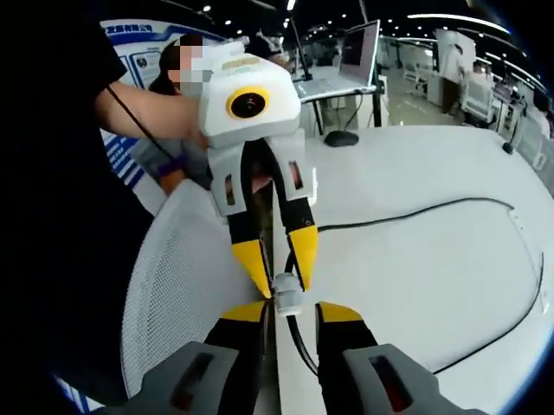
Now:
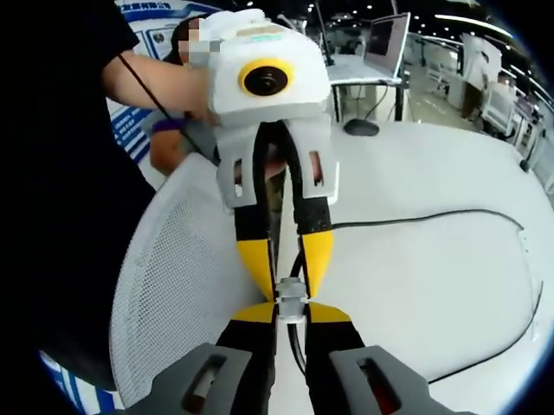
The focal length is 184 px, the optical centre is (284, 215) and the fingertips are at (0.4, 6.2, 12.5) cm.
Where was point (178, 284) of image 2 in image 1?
[185, 297]
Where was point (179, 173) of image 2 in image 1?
[175, 197]
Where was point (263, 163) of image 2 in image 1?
[250, 177]
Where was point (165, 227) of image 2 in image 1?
[167, 248]
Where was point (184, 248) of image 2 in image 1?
[185, 265]
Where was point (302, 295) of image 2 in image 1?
[296, 288]
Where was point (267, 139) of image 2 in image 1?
[251, 156]
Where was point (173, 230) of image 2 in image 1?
[174, 250]
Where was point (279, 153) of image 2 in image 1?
[263, 168]
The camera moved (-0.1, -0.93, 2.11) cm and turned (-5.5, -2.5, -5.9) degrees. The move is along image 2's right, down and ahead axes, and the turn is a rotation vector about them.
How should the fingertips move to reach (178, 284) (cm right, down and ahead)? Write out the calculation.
Same point in image 1: (185, 297)
Lens distortion: too large to triangulate
Estimated depth ≈ 20.2 cm
Right of the camera ≈ -14.1 cm
Down from the camera ≈ 9.3 cm
Offset = (right, down, depth) - fingertips = (-14.1, 9.3, 20.2) - (0.4, 6.2, 12.5) = (-14.5, 3.1, 7.7) cm
Between the fingers? no
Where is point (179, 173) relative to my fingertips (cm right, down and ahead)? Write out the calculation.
Same point in image 1: (175, 197)
Lens distortion: too large to triangulate
Estimated depth ≈ 23.8 cm
Right of the camera ≈ -15.7 cm
Down from the camera ≈ -6.2 cm
Offset = (right, down, depth) - fingertips = (-15.7, -6.2, 23.8) - (0.4, 6.2, 12.5) = (-16.1, -12.4, 11.3) cm
Between the fingers? no
